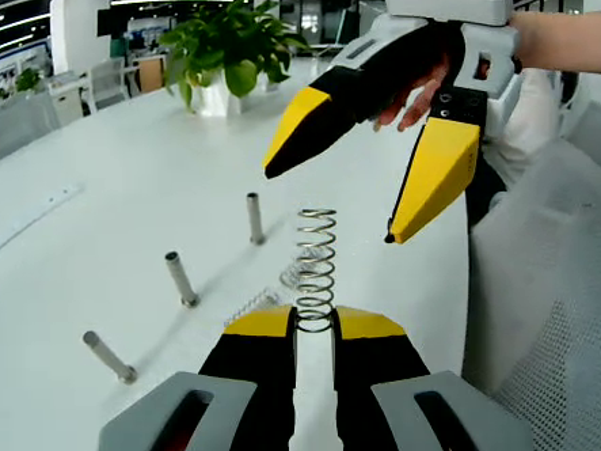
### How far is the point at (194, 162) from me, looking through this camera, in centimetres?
46.4

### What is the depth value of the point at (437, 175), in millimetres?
91

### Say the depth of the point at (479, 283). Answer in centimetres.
25.0

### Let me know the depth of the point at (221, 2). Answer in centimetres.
468.0

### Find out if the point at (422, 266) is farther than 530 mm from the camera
No.

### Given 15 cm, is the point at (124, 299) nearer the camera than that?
No.

